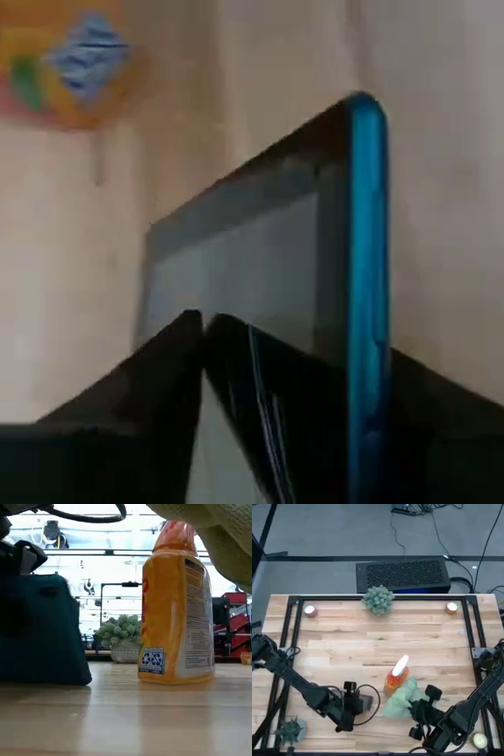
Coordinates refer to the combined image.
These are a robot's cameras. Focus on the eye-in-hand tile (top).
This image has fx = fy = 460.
Input: what correction lines the end effector up with the blue-cased tablet @ column 324, row 266? horizontal and vertical
Roughly is fine.
Output: Adjust 1 cm to the right and 3 cm up.
